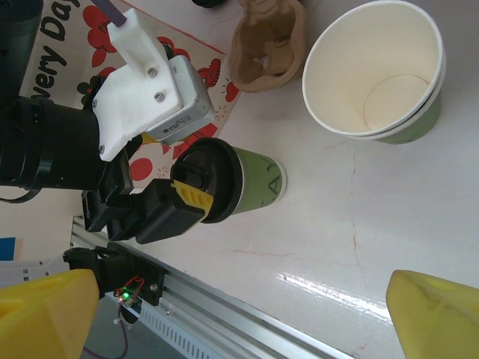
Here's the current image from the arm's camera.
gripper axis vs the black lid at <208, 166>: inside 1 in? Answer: no
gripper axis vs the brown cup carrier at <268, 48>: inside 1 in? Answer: no
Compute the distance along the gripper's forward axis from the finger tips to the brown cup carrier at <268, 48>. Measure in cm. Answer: roughly 36.0 cm
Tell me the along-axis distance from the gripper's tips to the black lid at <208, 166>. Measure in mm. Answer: roughly 193 mm
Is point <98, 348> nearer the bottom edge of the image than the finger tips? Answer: yes
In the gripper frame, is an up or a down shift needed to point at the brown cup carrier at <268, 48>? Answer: up
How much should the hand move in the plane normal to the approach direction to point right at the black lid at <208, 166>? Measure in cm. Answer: left by 3.2 cm; down by 4.5 cm
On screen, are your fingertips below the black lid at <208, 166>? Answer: yes
